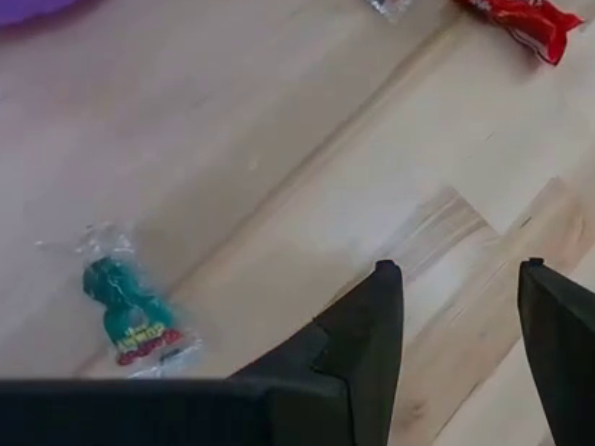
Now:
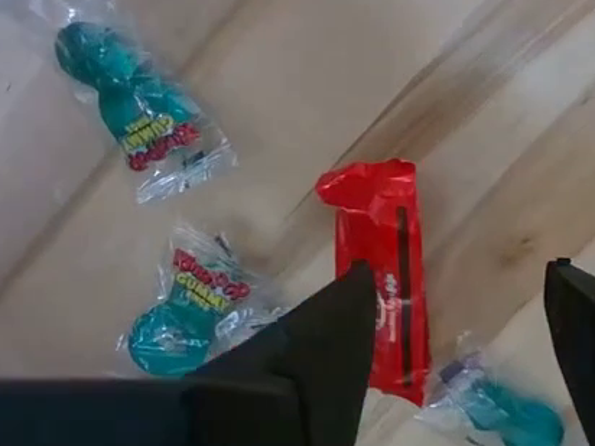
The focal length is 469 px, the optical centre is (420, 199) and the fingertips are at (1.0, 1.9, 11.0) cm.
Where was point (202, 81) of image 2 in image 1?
[189, 297]
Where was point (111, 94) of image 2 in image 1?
[117, 308]
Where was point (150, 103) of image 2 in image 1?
[148, 314]
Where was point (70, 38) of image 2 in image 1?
[96, 269]
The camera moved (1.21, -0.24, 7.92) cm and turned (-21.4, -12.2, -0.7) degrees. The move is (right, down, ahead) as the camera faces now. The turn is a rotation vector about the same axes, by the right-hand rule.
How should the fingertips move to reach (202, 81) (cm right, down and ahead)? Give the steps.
Same point in image 1: (189, 297)
Lens distortion: small
With the camera's turn undone = (189, 297) rotated by (21.4, 12.2, 0.7) degrees = (305, 116)
Disparity in x = 305 - 202 = 103 px
Pixels from centre = 305 - 420 = -115 px
Depth = (focal length × move right - pixels from centre × move ahead) / disparity = (469 × 1.21 - (-115) × 7.92) / 103 = (567.49 - (-910.8)) / 103 = 1478.29 / 103 = 14.4 cm
Right of the camera = (x - centre x) × depth / focal length = (202 - 420) × 14.4 / 469 = -6.7 cm
Down from the camera = (y - centre y) × depth / focal length = (81 - 199) × 14.4 / 469 = -3.6 cm
From the fingertips = (right, down, depth) - fingertips = (-6.7, -3.6, 14.4) - (1.0, 1.9, 11.0) = (-7.7, -5.5, 3.4) cm
Between the fingers? no
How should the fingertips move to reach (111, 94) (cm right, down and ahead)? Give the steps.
Same point in image 1: (117, 308)
Lens distortion: small
With the camera's turn undone = (117, 308) rotated by (21.4, 12.2, 0.7) degrees = (246, 125)
Disparity in x = 246 - 111 = 135 px
Pixels from centre = 246 - 420 = -174 px
Depth = (focal length × move right - pixels from centre × move ahead) / disparity = (469 × 1.21 - (-174) × 7.92) / 135 = (567.49 - (-1378.08)) / 135 = 1945.57 / 135 = 14.4 cm
Right of the camera = (x - centre x) × depth / focal length = (111 - 420) × 14.4 / 469 = -9.5 cm
Down from the camera = (y - centre y) × depth / focal length = (94 - 199) × 14.4 / 469 = -3.2 cm
From the fingertips = (right, down, depth) - fingertips = (-9.5, -3.2, 14.4) - (1.0, 1.9, 11.0) = (-10.5, -5.1, 3.4) cm
Between the fingers? no
